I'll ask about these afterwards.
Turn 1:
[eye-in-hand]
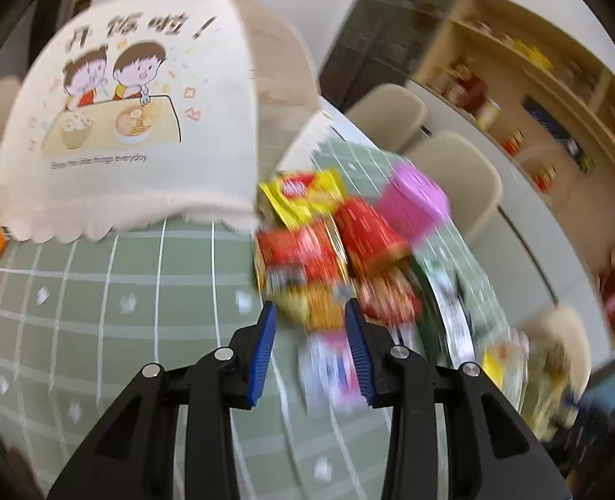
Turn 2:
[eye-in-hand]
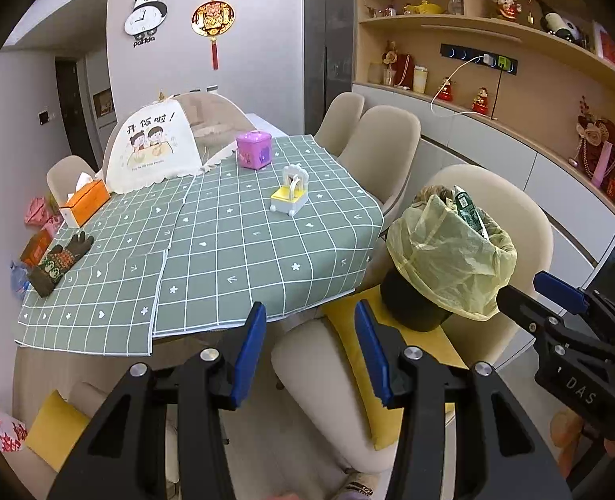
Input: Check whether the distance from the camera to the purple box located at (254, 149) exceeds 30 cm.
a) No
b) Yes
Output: b
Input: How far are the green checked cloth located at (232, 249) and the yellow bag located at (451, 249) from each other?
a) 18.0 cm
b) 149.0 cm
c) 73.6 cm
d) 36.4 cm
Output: d
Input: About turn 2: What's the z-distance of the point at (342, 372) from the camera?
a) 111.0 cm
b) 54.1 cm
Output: b
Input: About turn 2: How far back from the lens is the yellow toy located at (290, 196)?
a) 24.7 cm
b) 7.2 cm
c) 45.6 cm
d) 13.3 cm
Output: c
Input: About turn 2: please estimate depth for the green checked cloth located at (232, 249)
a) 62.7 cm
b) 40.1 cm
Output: b
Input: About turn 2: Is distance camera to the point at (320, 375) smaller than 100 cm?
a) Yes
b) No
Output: a
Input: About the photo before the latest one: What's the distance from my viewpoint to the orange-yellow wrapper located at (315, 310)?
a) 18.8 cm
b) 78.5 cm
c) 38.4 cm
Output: a
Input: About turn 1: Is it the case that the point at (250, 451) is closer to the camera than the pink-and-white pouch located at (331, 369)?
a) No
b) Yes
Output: b
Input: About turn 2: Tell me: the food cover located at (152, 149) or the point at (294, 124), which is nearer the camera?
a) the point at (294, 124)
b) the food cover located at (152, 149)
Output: b
